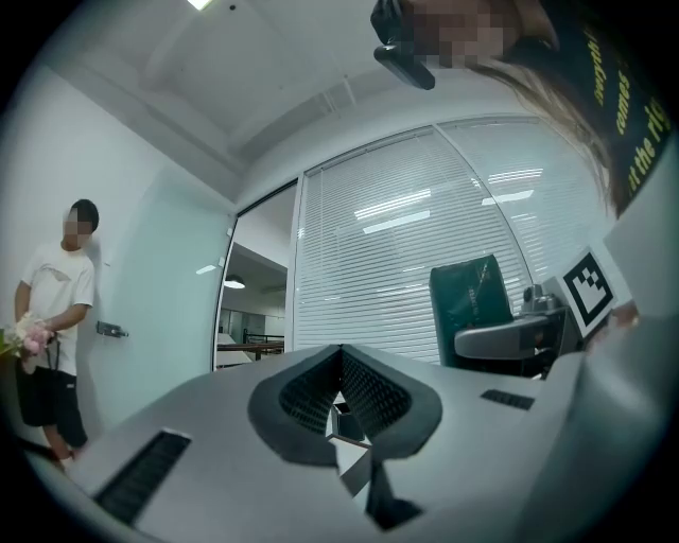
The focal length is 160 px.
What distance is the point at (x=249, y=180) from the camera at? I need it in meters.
1.65 m.
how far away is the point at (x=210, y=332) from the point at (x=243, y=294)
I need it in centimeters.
267 cm.
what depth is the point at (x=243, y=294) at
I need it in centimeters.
347 cm.
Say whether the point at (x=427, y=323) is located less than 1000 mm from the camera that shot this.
Yes.
